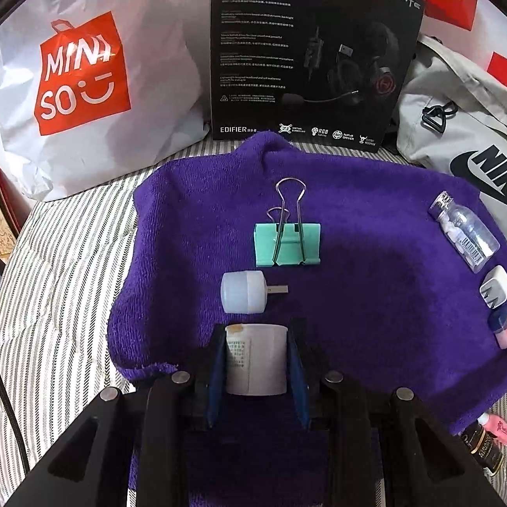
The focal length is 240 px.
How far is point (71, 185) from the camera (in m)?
0.17
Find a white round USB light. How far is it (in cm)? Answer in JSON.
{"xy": [244, 293], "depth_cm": 11.7}
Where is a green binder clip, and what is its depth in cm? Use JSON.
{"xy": [287, 244], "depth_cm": 14.5}
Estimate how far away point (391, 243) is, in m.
0.17
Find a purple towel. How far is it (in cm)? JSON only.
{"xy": [376, 312], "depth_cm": 13.7}
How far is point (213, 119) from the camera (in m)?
0.21
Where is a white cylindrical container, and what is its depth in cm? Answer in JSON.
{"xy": [256, 363], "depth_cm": 9.5}
